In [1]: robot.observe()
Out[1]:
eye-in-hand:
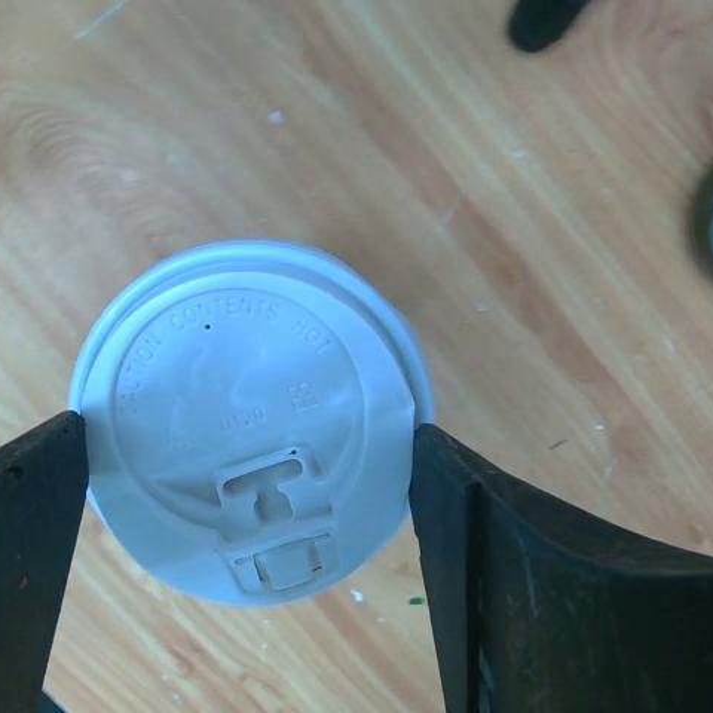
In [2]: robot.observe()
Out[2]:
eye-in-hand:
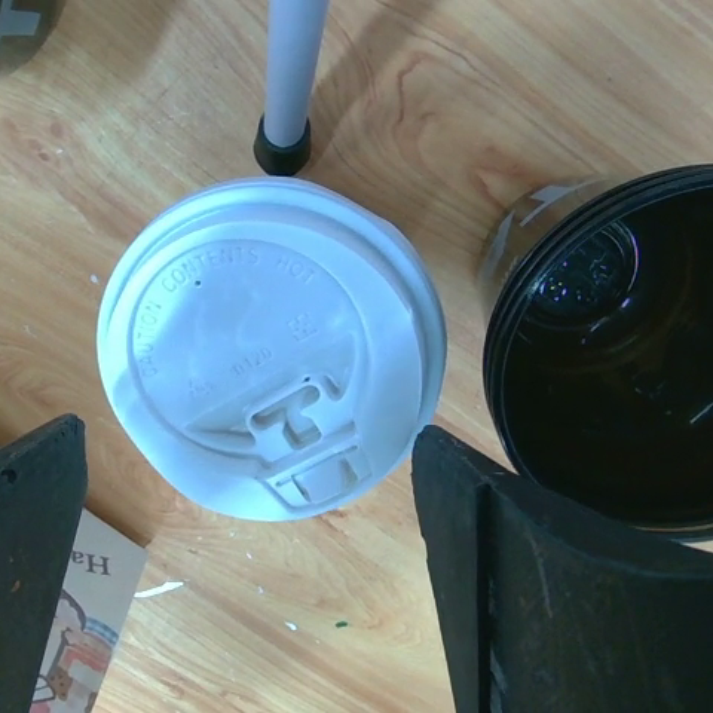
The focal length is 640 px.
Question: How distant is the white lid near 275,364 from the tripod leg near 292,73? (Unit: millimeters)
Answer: 74 mm

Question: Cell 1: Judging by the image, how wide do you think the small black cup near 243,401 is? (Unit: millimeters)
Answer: 79 mm

